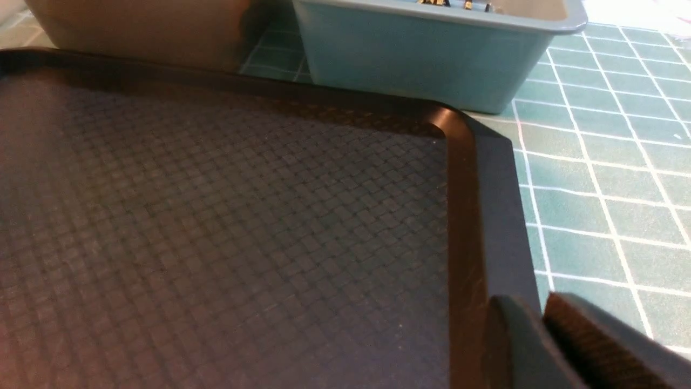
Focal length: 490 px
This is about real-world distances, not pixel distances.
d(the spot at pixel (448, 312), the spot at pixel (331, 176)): 12.5 cm.
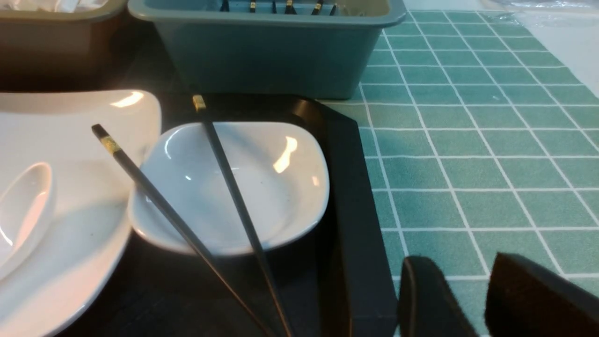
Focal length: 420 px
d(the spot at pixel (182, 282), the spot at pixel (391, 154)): 19.5 cm.
